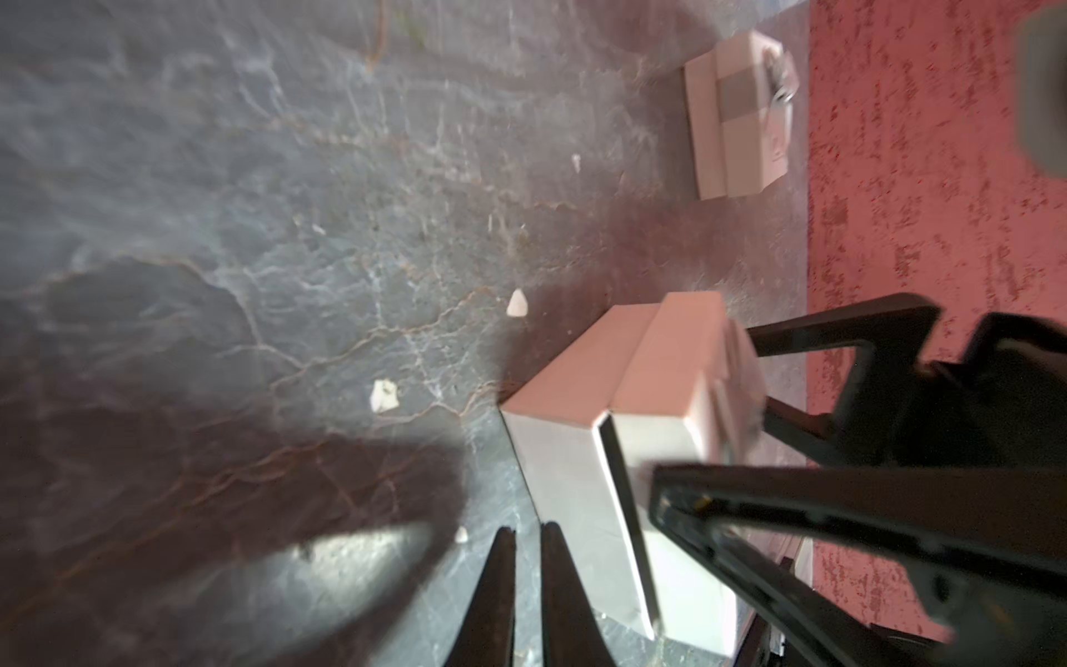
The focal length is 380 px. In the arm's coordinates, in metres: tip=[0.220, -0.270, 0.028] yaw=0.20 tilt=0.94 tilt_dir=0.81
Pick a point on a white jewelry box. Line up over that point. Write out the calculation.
White jewelry box: pixel (578, 439)
Going straight down, the gripper lands at: (482, 520)
Offset right in the image ≈ 0.007 m
Offset up in the image ≈ 0.025 m
Image right, in the arm's axes = (cos(yaw), sin(yaw)) = (cos(0.20), sin(0.20)) = (0.980, 0.199)
Image up, in the arm's axes = (-sin(yaw), cos(yaw)) = (-0.199, 0.980)
Move = offset right * image right + offset up * image up = 0.007 * (0.980, 0.199) + 0.025 * (-0.199, 0.980) = (0.002, 0.026) m
New position = tip + move = (0.220, -0.270) + (0.002, 0.026) = (0.222, -0.244) m
Distance to move = sqrt(0.002^2 + 0.026^2) = 0.026 m
Lined up before moving (within 0.02 m)? 0.026 >= 0.02, so no
